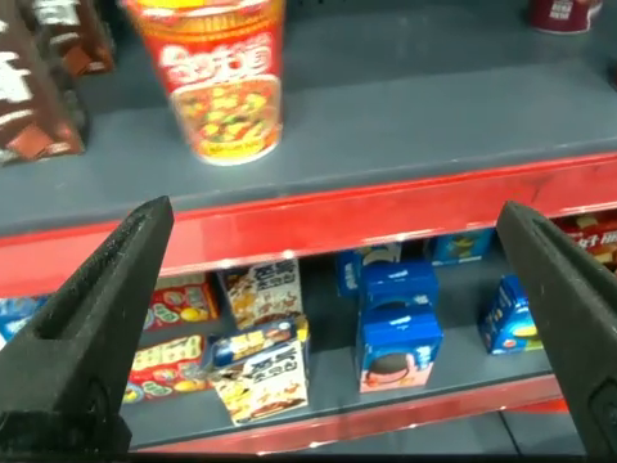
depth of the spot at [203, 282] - 57.5 centimeters
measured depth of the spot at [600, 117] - 31.7 centimeters
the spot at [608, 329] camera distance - 8.1 centimeters
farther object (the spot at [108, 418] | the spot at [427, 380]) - the spot at [427, 380]
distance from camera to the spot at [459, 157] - 28.6 centimeters
